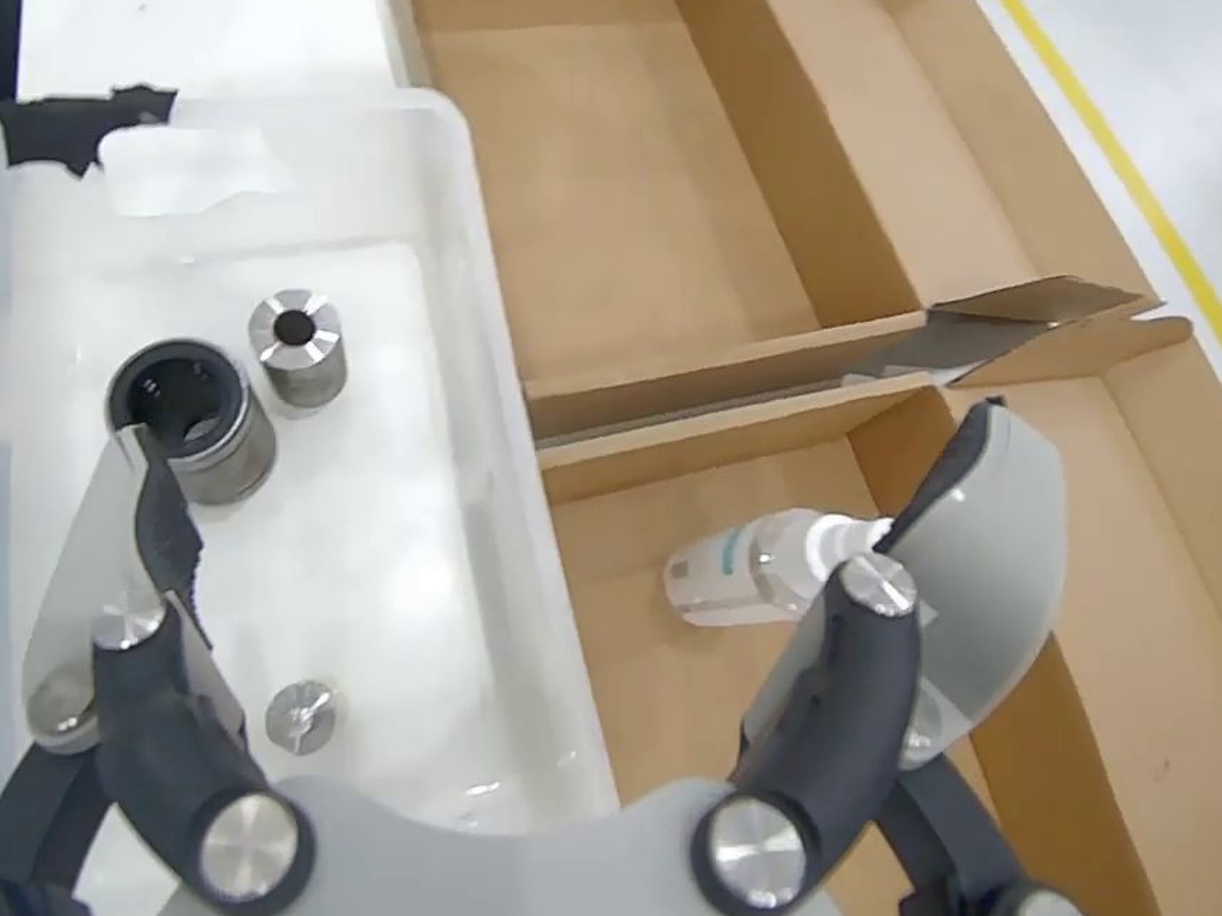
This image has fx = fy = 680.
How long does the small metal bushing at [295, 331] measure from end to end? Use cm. around 6 cm
